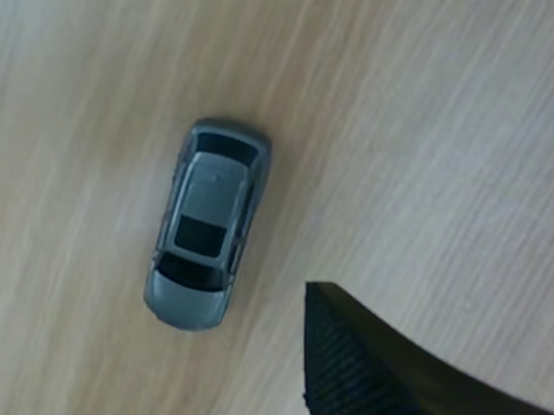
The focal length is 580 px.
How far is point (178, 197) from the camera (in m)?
0.166
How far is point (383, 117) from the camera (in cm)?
17.3
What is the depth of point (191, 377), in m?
0.203
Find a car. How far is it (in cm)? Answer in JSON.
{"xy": [209, 223], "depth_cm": 16.5}
